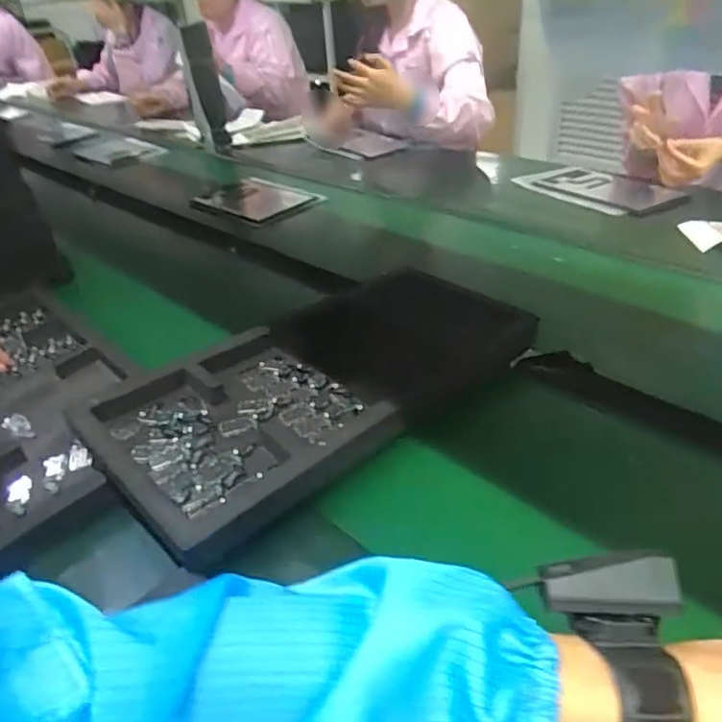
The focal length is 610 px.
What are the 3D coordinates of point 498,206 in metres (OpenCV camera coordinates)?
(0.255, -0.285, 1.135)

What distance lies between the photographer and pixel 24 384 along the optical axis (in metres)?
0.75

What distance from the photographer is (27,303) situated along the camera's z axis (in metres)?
0.86

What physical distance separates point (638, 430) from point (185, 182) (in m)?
1.17

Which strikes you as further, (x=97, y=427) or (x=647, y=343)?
(x=647, y=343)

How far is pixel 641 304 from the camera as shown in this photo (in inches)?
34.52

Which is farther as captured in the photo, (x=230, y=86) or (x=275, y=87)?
(x=275, y=87)

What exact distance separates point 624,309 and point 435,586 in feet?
2.38

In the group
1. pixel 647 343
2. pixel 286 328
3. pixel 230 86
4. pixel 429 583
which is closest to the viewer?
pixel 429 583

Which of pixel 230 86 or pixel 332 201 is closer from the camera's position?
pixel 332 201

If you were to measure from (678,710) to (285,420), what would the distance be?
40.2cm

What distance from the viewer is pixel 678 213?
3.306ft

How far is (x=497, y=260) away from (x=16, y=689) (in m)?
0.87

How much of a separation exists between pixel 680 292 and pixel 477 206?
42.2cm

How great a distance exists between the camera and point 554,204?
3.682 ft

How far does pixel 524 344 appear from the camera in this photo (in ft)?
2.32

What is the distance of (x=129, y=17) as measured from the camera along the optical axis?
6.516 ft

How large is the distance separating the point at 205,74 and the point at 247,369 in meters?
1.03

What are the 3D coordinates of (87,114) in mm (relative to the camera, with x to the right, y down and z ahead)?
(-1008, -909, 2266)

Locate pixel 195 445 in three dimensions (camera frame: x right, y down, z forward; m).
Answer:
(-0.152, 0.078, 0.565)

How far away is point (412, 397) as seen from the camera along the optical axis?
705 mm

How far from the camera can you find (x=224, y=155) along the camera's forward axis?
60.55 inches

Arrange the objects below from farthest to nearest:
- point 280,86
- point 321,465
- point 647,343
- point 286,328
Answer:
point 280,86 > point 647,343 > point 286,328 > point 321,465
